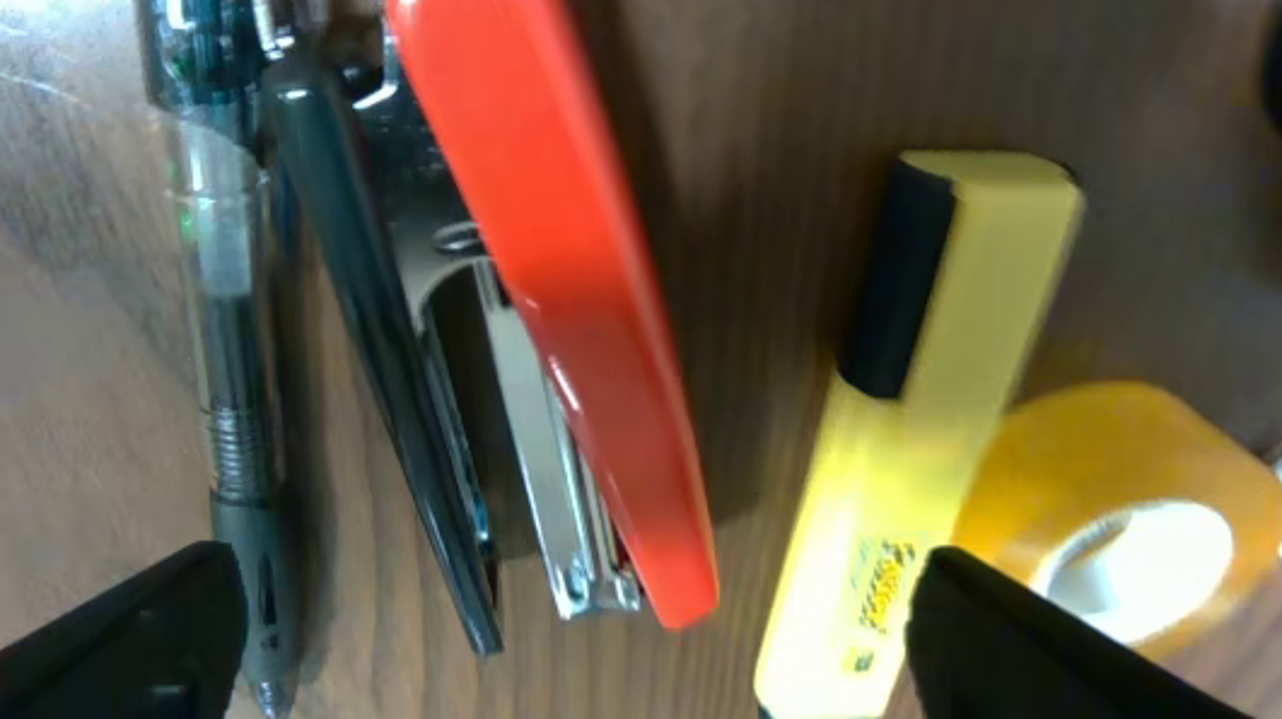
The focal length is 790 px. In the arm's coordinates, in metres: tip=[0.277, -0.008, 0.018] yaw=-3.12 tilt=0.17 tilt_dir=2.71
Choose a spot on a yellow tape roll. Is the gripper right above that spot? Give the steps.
Yellow tape roll: at (1126, 512)
Where the gripper would land: (546, 488)
Gap right in the image ≈ 0.093 m
Gap up in the image ≈ -0.012 m
Image right, in the arm's axes = (cos(yaw), sin(yaw)) = (cos(-3.12), sin(-3.12)) = (-1.000, -0.022)
Image up, in the arm's axes = (-sin(yaw), cos(yaw)) = (0.022, -1.000)
Move = gap right · image right + gap up · image up = 0.093 · (-1.000, -0.022) + (-0.012) · (0.022, -1.000) = (-0.093, 0.010) m
Target = tip + move = (0.277, -0.008) + (-0.093, 0.010) = (0.184, 0.002) m
Distance to move = √((-0.093)² + 0.010²) = 0.094 m
Lined up (within 0.02 m)? 0.094 ≥ 0.02, so no
